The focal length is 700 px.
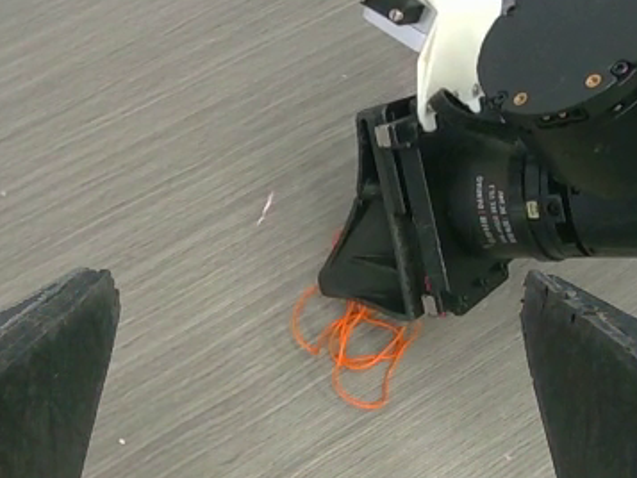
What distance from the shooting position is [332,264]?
1.217ft

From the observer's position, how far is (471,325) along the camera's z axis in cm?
40.3

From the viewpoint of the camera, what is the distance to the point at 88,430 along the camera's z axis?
0.442 ft

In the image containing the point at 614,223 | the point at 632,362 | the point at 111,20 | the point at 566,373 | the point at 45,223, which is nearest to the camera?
the point at 632,362

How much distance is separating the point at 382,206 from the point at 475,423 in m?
0.136

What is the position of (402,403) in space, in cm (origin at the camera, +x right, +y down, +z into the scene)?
(4.6, 9.0, 38.8)

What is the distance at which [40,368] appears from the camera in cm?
11.2

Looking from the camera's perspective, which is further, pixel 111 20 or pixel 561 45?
pixel 111 20

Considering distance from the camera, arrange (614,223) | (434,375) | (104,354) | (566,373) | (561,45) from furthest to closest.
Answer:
(434,375)
(614,223)
(561,45)
(104,354)
(566,373)

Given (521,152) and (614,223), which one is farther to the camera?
(521,152)

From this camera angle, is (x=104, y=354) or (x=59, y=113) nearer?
(x=104, y=354)

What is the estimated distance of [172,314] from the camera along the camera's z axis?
41.9 centimetres

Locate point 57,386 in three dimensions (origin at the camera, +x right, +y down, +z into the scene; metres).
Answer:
(-0.044, 0.025, 0.119)

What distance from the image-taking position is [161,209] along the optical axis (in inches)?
17.62

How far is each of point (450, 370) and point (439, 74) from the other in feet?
0.581

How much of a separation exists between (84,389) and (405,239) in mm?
200

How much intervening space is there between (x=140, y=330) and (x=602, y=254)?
10.40 inches

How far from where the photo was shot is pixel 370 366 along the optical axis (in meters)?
0.397

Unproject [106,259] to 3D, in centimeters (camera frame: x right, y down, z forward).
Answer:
(-13.1, 1.2, 43.6)

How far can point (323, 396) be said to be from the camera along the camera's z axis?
1.288ft

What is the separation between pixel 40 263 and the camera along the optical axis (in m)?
0.439

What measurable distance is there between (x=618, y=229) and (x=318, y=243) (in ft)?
0.685

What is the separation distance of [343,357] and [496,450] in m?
0.096
